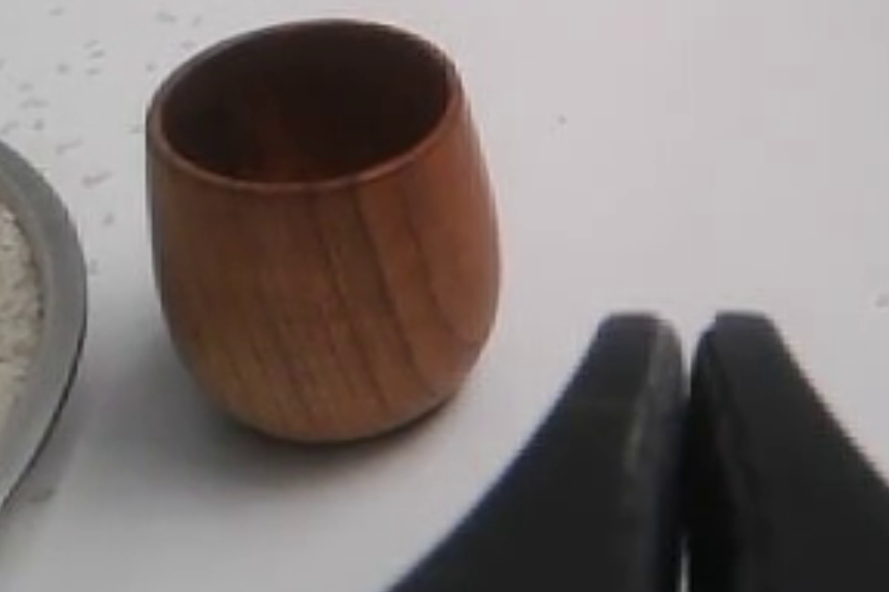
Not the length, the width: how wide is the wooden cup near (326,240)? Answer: Approx. 7 cm.
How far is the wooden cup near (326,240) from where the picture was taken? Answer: Approx. 31 cm.
